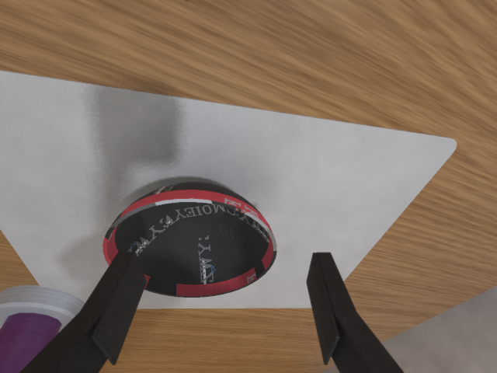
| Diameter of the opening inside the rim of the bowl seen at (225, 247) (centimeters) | 11 cm |
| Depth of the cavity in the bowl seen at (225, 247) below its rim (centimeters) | 5 cm |
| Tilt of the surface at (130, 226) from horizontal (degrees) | 58 degrees |
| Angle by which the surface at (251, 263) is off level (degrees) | 69 degrees |
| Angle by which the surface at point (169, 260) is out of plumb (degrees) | 34 degrees |
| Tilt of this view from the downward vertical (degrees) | 41 degrees |
